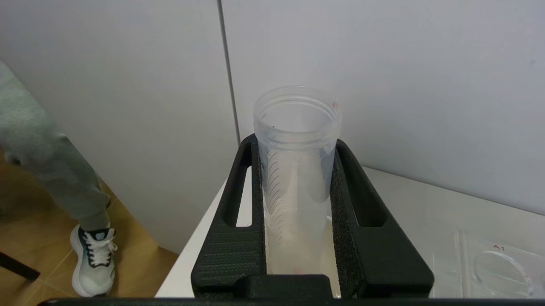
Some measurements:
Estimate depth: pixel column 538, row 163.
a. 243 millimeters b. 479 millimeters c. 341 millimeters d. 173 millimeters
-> a.
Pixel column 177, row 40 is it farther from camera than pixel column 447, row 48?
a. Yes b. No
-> a.
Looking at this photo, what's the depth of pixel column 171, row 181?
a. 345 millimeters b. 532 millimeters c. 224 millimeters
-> b.
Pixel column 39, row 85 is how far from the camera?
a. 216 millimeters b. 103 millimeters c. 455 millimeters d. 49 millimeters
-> c.
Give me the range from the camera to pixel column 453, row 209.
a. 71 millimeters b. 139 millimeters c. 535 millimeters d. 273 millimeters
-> d.
